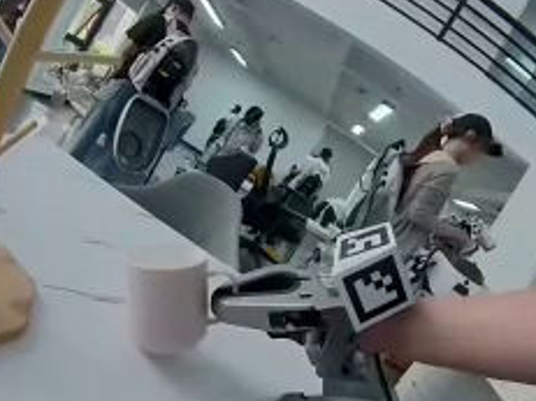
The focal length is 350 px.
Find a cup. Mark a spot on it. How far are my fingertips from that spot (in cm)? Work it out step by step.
Where the fingertips would meet: at (328, 386), depth ≈ 11.0 cm
Cup: at (168, 297), depth ≈ 32.1 cm
Forward = object depth - fingertip depth = 32.1 - 11.0 = 21.1 cm
Right of the fingertips ≈ -13.9 cm
Down from the fingertips ≈ 1.6 cm
Straight-line distance = √(forward² + right² + down²) = √(21.1² + (-13.9)² + 1.6²) = 25.3 cm
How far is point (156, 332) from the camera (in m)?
0.324
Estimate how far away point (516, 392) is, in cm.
154.8
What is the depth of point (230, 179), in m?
2.444
